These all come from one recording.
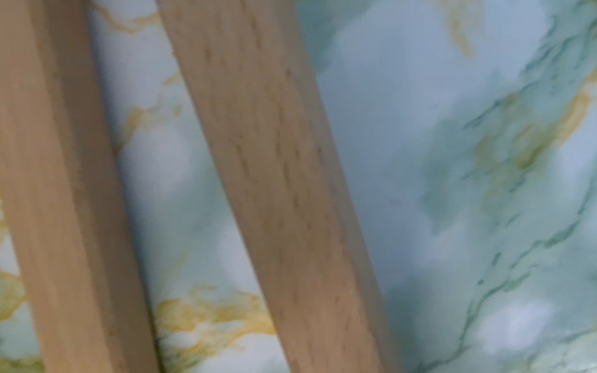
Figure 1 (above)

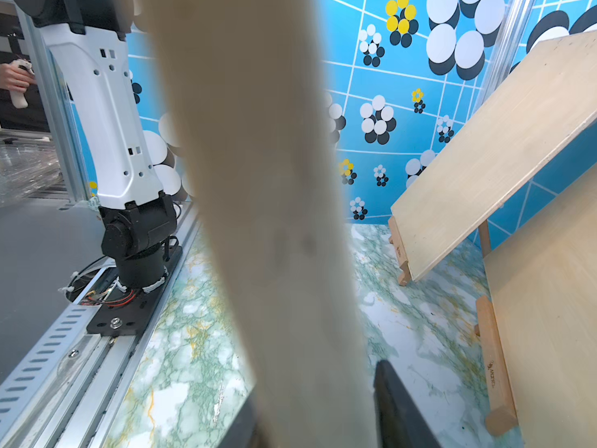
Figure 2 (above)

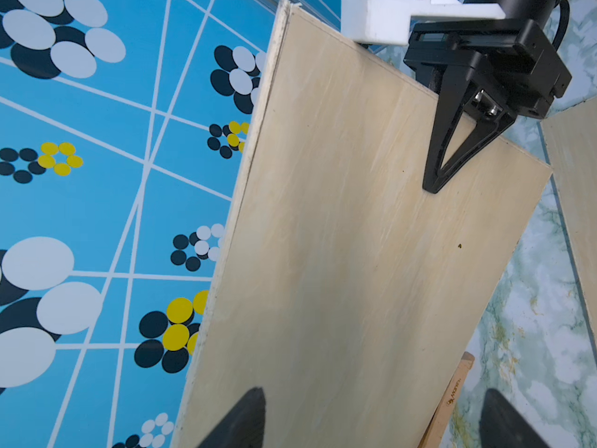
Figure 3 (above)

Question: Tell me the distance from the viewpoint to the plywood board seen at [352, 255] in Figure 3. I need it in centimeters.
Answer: 22.5

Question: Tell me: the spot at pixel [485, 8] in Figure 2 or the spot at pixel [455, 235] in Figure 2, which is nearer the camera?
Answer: spot at pixel [455, 235] in Figure 2

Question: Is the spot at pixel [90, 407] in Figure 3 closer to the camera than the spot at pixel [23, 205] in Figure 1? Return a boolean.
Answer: false

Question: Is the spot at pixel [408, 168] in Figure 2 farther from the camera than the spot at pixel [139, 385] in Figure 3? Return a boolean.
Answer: true

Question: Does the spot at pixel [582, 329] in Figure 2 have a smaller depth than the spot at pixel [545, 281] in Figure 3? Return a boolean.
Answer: true

